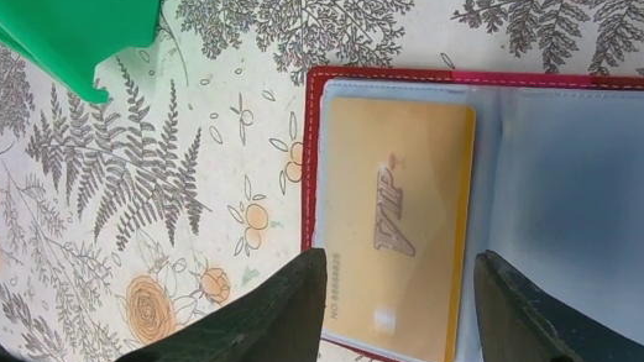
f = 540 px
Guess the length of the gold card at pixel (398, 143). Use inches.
I make the gold card at pixel (398, 143) about 3in.
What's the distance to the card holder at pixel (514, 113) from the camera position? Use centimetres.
It's 15cm away.
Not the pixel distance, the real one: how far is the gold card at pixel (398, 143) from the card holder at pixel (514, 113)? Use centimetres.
My estimate is 4cm.
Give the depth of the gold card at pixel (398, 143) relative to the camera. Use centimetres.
About 17cm from the camera.
